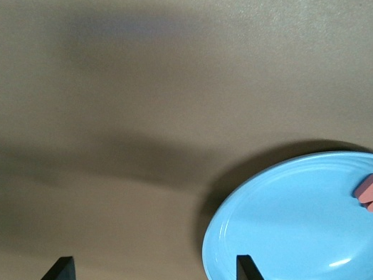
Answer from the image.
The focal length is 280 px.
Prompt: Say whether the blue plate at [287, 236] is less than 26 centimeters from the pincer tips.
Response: yes

